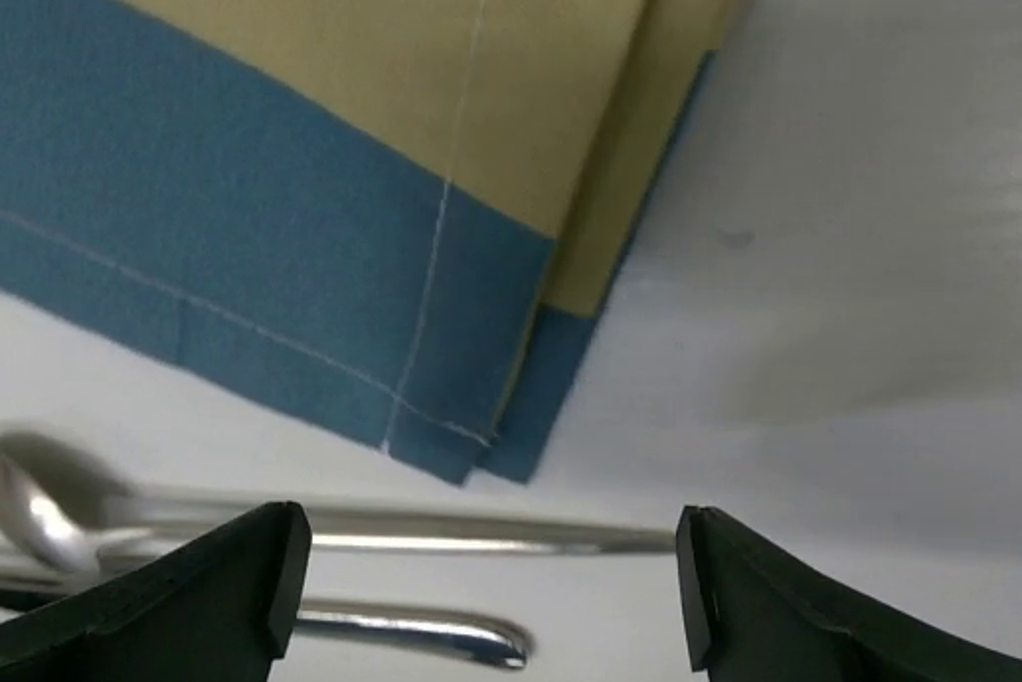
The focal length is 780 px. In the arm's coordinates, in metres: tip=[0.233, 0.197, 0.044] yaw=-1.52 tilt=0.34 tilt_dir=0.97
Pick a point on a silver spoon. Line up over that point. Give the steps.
Silver spoon: at (60, 507)
Spot straight below the gripper: (531, 427)
Error right in the picture ≈ -0.142 m
Error up in the picture ≈ -0.054 m
Picture right, in the arm's axes = (cos(yaw), sin(yaw)) = (cos(-1.52), sin(-1.52)) = (0.051, -0.999)
Picture up, in the arm's axes = (-sin(yaw), cos(yaw)) = (0.999, 0.051)
Move = error right × picture right + error up × picture up = -0.142 × (0.051, -0.999) + (-0.054) × (0.999, 0.051) = (-0.061, 0.139) m
Target = tip + move = (0.233, 0.197) + (-0.061, 0.139) = (0.172, 0.336) m
Distance to move = √((-0.061)² + 0.139²) = 0.152 m
Already lined up (within 0.02 m)? 0.152 ≥ 0.02, so no
